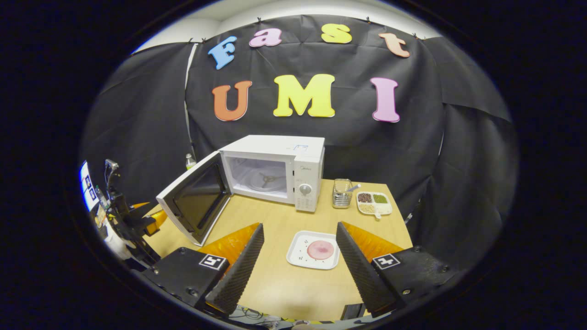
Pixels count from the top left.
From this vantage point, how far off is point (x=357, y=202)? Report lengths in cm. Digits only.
58.9
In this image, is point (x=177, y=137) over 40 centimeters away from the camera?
yes
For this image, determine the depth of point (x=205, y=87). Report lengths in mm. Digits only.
669
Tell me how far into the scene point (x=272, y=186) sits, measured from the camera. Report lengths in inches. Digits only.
25.4
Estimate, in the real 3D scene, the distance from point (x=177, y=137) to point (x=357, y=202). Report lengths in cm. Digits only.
108.8
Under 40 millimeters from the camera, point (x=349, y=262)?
no
